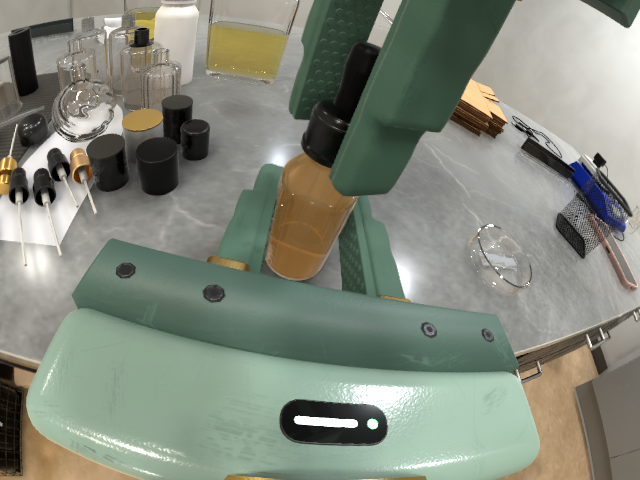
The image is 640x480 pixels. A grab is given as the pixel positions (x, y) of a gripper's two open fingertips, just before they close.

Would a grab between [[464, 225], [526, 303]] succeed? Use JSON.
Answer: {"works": true}

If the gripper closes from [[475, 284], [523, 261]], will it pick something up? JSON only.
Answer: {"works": true}

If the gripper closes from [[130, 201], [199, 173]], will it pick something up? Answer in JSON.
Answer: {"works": true}

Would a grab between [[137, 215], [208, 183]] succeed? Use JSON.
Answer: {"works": false, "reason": "slips"}

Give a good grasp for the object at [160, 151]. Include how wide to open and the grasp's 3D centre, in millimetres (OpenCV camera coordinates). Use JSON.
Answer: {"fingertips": [[139, 196], [185, 161]], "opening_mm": 42, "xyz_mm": [-96, -38, 164]}

